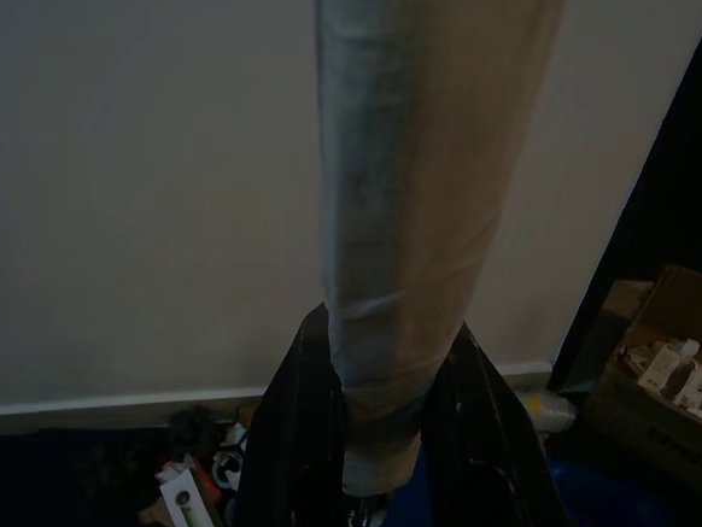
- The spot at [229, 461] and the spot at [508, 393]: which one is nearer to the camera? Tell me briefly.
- Should be the spot at [508, 393].
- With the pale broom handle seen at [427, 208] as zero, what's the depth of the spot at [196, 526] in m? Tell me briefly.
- Roughly 0.408 metres farther from the camera.
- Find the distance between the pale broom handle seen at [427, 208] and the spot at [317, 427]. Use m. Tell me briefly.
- Close to 0.031 metres.
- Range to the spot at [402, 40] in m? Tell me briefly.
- 0.052 metres.
